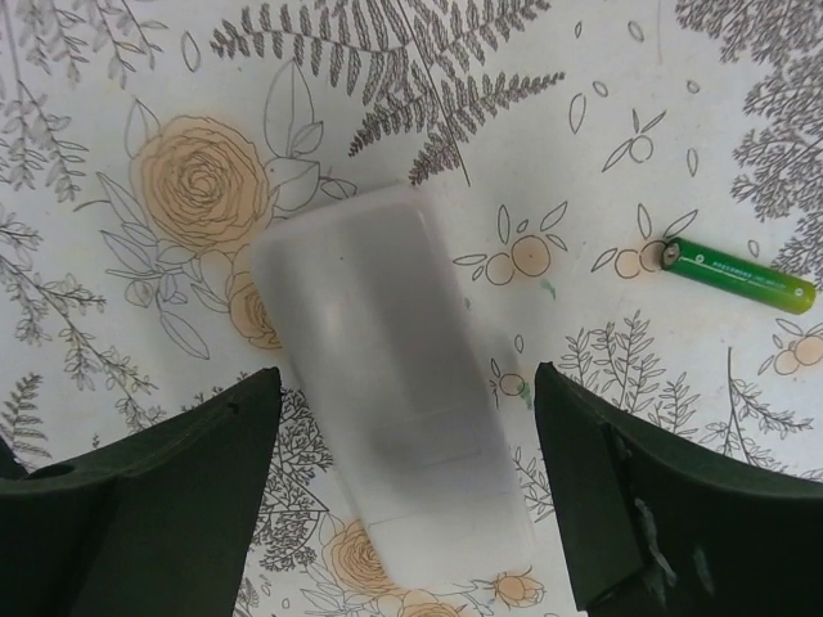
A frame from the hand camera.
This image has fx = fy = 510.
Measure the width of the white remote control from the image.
2.1 in

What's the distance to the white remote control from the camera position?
5.9 in

